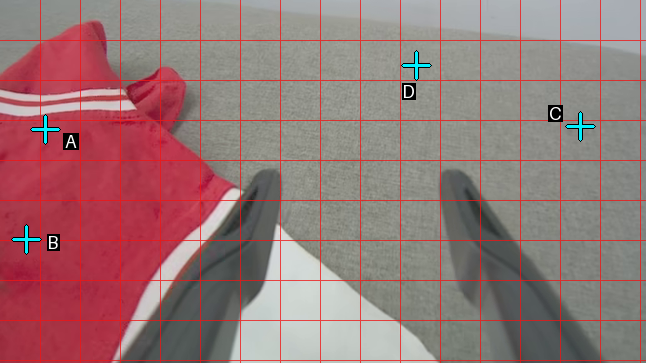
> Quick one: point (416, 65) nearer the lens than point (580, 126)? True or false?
false
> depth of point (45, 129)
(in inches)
8.5 in
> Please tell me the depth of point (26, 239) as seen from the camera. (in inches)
7.3 in
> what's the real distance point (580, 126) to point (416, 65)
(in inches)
4.9 in
